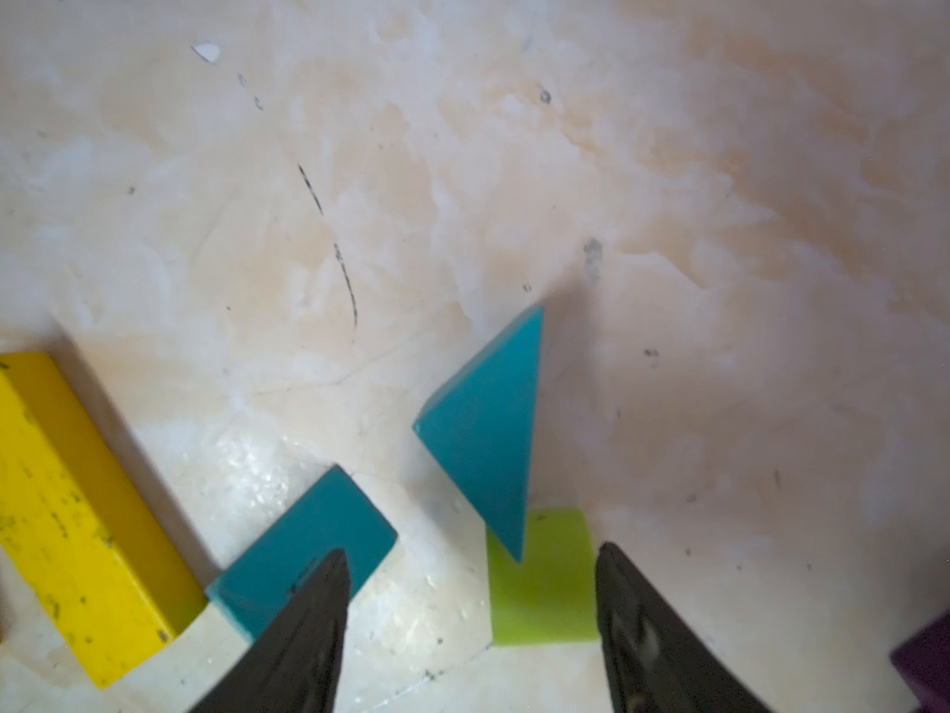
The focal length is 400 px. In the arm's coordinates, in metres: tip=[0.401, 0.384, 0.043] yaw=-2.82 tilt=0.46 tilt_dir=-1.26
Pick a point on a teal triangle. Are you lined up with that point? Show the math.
Teal triangle: pixel (485, 432)
Going straight down, the gripper lands at: (468, 527)
Error right in the image ≈ 0.003 m
Error up in the image ≈ 0.033 m
Image right, in the arm's axes = (cos(yaw), sin(yaw)) = (cos(-2.82), sin(-2.82)) = (-0.949, -0.316)
Image up, in the arm's axes = (-sin(yaw), cos(yaw)) = (0.316, -0.949)
Move = error right × image right + error up × image up = 0.003 × (-0.949, -0.316) + 0.033 × (0.316, -0.949) = (0.008, -0.032) m
New position = tip + move = (0.401, 0.384) + (0.008, -0.032) = (0.409, 0.352) m
Distance to move = √(0.008² + (-0.032)²) = 0.033 m
Lined up (within 0.02 m)? 0.033 ≥ 0.02, so no
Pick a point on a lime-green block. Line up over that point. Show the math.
Lime-green block: pixel (547, 580)
Going straight down, the gripper lands at: (468, 527)
Error right in the image ≈ 0.020 m
Error up in the image ≈ -0.006 m
Image right, in the arm's axes = (cos(yaw), sin(yaw)) = (cos(-2.82), sin(-2.82)) = (-0.949, -0.316)
Image up, in the arm's axes = (-sin(yaw), cos(yaw)) = (0.316, -0.949)
Move = error right × image right + error up × image up = 0.020 × (-0.949, -0.316) + (-0.006) × (0.316, -0.949) = (-0.021, -0.001) m
New position = tip + move = (0.401, 0.384) + (-0.021, -0.001) = (0.380, 0.383) m
Distance to move = √((-0.021)² + (-0.001)²) = 0.021 m
Lined up before moving (within 0.02 m)? 0.021 ≥ 0.02, so no
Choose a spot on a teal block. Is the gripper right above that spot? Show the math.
Teal block: pixel (307, 551)
Going straight down, the gripper lands at: (468, 527)
Error right in the image ≈ -0.045 m
Error up in the image ≈ -0.001 m
Image right, in the arm's axes = (cos(yaw), sin(yaw)) = (cos(-2.82), sin(-2.82)) = (-0.949, -0.316)
Image up, in the arm's axes = (-sin(yaw), cos(yaw)) = (0.316, -0.949)
Move = error right × image right + error up × image up = -0.045 × (-0.949, -0.316) + (-0.001) × (0.316, -0.949) = (0.042, 0.015) m
New position = tip + move = (0.401, 0.384) + (0.042, 0.015) = (0.443, 0.399) m
Distance to move = √(0.042² + 0.015²) = 0.045 m
Lined up (within 0.02 m)? 0.045 ≥ 0.02, so no
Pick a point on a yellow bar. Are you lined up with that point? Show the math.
Yellow bar: pixel (54, 506)
Going straight down, the gripper lands at: (468, 527)
Error right in the image ≈ -0.116 m
Error up in the image ≈ 0.009 m
Image right, in the arm's axes = (cos(yaw), sin(yaw)) = (cos(-2.82), sin(-2.82)) = (-0.949, -0.316)
Image up, in the arm's axes = (-sin(yaw), cos(yaw)) = (0.316, -0.949)
Move = error right × image right + error up × image up = -0.116 × (-0.949, -0.316) + 0.009 × (0.316, -0.949) = (0.113, 0.028) m
New position = tip + move = (0.401, 0.384) + (0.113, 0.028) = (0.514, 0.412) m
Distance to move = √(0.113² + 0.028²) = 0.116 m
Lined up (within 0.02 m)? 0.116 ≥ 0.02, so no
